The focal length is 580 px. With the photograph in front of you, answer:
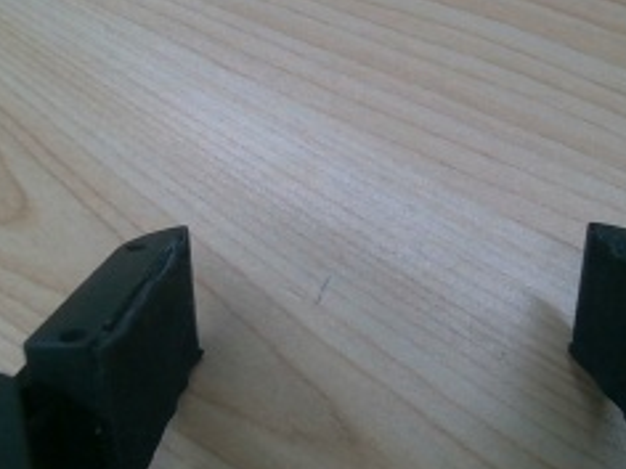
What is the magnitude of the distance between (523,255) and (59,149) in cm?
10.4

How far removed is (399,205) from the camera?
12.2 centimetres

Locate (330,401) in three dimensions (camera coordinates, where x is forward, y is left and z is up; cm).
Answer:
(10.4, -0.3, -3.0)

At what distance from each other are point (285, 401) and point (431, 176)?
0.057m

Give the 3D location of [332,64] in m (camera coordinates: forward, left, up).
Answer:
(0.141, -0.005, 0.042)

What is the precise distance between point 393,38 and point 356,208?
2.01 inches

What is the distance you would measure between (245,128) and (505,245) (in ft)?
0.207

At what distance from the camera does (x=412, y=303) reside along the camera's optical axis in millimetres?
112

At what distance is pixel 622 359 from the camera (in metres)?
0.077

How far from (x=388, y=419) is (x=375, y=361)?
0.011m

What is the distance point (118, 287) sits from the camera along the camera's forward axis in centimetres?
7.3

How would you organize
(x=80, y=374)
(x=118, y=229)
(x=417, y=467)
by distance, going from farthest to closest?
1. (x=118, y=229)
2. (x=417, y=467)
3. (x=80, y=374)

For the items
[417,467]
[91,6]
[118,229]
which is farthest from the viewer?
[91,6]

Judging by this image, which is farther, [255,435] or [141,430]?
[255,435]

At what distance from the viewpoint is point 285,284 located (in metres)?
0.115

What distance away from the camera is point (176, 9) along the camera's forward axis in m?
0.152

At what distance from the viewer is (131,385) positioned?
0.226 ft

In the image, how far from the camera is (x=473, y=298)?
11.2 cm

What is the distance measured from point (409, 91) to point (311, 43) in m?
0.029

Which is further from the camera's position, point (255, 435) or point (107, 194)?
point (107, 194)

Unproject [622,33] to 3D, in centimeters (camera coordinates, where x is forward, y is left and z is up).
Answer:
(14.3, -8.0, 5.2)

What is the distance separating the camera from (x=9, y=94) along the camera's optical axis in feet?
0.460

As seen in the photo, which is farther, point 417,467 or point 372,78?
point 372,78
